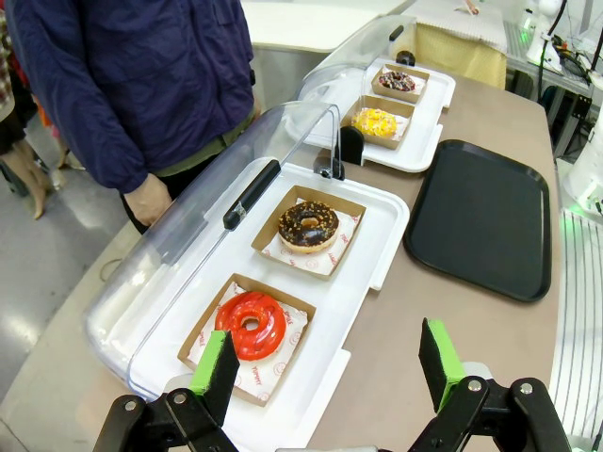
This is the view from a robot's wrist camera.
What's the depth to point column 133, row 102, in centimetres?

53 centimetres

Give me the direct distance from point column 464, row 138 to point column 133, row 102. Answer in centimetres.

69 centimetres

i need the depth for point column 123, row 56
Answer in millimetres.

465 millimetres

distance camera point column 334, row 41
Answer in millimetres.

1064 millimetres

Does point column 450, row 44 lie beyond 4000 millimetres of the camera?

No

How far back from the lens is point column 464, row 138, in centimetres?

69 centimetres

